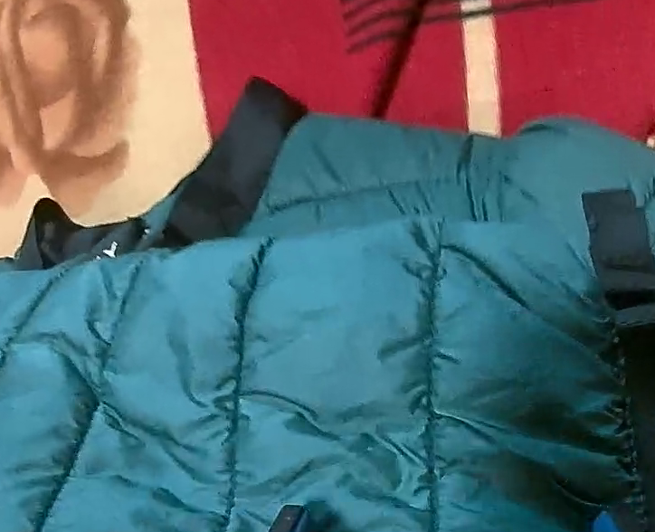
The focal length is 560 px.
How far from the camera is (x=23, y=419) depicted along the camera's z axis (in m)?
0.15

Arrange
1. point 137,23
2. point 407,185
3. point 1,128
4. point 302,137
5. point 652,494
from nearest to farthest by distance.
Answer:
point 652,494 < point 407,185 < point 302,137 < point 137,23 < point 1,128

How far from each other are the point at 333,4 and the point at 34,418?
189 mm

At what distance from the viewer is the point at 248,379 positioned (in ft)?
0.43

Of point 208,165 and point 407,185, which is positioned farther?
point 208,165

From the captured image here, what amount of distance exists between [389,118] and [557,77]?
2.68 inches

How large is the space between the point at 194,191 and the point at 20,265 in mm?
135

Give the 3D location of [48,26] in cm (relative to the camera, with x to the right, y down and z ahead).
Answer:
(-16.6, -14.3, 27.4)

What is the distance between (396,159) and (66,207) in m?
0.20

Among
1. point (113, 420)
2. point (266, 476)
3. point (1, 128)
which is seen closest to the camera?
point (266, 476)

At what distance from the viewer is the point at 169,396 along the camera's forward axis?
13.8 cm

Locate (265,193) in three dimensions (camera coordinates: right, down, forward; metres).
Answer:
(-0.023, -0.027, 0.202)

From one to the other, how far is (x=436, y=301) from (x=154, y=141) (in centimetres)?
19.4

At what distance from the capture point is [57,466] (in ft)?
0.44

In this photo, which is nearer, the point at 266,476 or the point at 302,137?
the point at 266,476

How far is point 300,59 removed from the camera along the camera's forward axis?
22.8 cm

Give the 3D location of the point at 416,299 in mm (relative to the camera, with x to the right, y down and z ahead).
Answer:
(20, 8, 127)

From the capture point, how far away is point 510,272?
0.403 feet

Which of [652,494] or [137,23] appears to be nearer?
[652,494]

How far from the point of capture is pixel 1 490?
0.422 feet

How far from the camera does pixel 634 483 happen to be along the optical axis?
94 millimetres

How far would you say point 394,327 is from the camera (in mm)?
124

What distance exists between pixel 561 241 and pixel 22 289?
0.19 m
